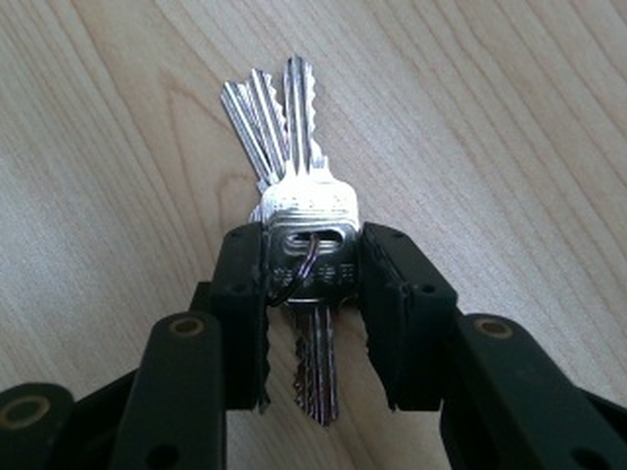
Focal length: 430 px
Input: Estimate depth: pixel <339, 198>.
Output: Roughly 9.4 centimeters.
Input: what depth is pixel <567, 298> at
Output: Roughly 11.7 centimeters.
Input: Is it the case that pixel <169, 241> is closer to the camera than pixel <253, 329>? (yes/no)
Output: No.
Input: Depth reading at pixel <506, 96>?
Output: Roughly 11.7 centimeters.
